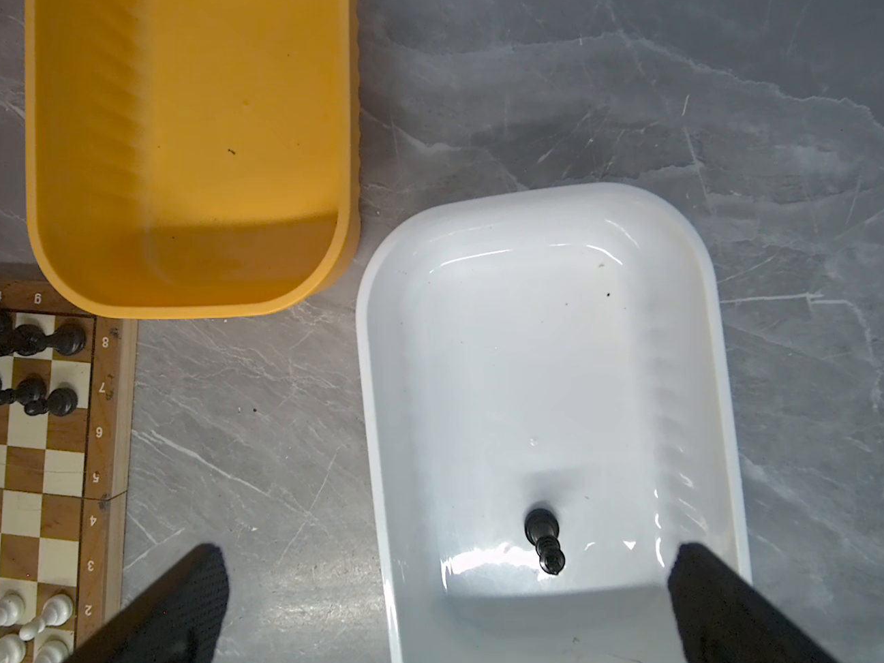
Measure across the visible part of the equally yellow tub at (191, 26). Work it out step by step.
Physical span ~ 16.6 cm
Edges: (26, 114), (357, 110)
Span in the image = sqrt((357 - 26)**2 + (114 - 110)**2) = 331 px
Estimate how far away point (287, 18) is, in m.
0.28
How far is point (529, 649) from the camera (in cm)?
26.3
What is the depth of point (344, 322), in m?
0.28
